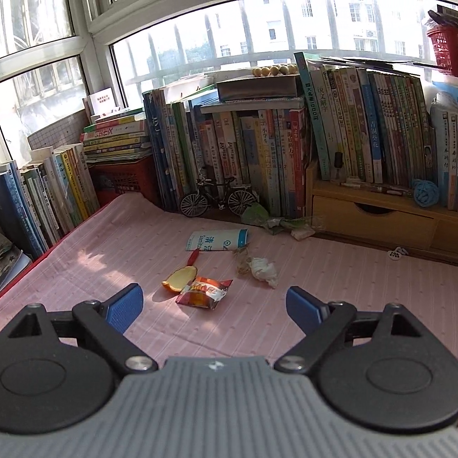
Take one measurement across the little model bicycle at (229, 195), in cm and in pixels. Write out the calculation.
True span: about 16.3 cm
Edge pixels: (183, 197), (257, 195)
Apparent span = sqrt((257 - 183)^2 + (197 - 195)^2) = 74 px
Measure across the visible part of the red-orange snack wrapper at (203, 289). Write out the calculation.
True span: about 4.5 cm
Edge pixels: (202, 307), (205, 278)
Apparent span = sqrt((205 - 202)^2 + (307 - 278)^2) = 29 px
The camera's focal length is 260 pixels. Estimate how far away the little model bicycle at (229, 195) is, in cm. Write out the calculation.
Depth = focal length * true span / apparent span = 260 * 16.3 / 74 = 57.3 cm
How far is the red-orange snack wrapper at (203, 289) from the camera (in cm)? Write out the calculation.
Depth = focal length * true span / apparent span = 260 * 4.5 / 29 = 40.3 cm
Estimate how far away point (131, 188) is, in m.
0.668
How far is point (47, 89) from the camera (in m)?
0.667
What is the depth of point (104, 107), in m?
0.812
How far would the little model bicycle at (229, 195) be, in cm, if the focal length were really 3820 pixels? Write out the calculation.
Depth = focal length * true span / apparent span = 3820 * 16.3 / 74 = 841.4 cm
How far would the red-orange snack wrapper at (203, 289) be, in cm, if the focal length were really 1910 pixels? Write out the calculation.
Depth = focal length * true span / apparent span = 1910 * 4.5 / 29 = 296.4 cm
